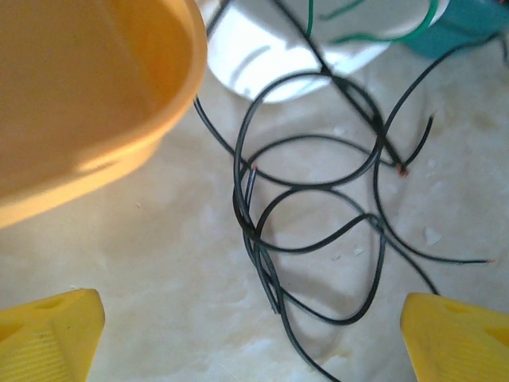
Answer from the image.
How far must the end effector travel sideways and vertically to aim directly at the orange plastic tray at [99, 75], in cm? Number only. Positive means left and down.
+8.1, -5.6
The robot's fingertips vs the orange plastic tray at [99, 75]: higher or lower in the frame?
lower
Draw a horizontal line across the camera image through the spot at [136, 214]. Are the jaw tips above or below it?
below
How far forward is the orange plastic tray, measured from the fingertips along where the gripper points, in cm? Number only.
10.5
